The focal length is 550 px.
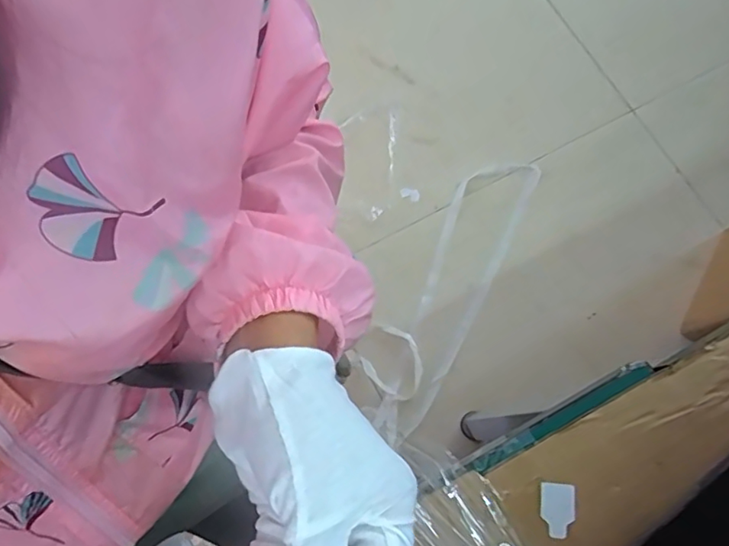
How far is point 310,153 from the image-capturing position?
31.2 cm

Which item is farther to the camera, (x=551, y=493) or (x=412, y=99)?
(x=412, y=99)

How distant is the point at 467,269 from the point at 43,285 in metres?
1.019

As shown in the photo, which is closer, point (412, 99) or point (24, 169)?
point (24, 169)

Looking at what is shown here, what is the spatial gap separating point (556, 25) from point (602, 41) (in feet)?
0.374

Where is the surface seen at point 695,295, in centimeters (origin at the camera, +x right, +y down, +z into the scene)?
(71.2, 5.3, 125.0)

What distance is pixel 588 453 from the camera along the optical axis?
1.032 ft

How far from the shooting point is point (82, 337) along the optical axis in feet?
0.674

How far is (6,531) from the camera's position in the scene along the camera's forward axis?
300 millimetres

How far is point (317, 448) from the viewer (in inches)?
7.93

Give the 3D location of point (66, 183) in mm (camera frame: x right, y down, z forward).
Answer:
(-103, -30, 184)

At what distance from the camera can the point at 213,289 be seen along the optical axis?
0.253 m

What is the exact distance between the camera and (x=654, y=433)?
32.2 centimetres

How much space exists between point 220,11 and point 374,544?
19.4 centimetres

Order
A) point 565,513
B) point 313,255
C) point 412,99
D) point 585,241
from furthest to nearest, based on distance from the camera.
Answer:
point 585,241 > point 412,99 > point 565,513 > point 313,255

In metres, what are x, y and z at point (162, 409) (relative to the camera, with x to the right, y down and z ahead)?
(-0.140, 0.094, 0.365)

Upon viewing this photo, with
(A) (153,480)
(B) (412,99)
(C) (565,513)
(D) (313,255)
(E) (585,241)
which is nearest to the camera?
(D) (313,255)

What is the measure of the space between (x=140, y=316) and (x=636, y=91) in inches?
53.13

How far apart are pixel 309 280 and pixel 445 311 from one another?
92.5 cm

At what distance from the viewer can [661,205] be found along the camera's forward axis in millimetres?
1297

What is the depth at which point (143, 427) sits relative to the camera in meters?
0.360

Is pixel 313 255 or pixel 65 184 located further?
pixel 313 255

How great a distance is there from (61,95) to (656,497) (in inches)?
13.41
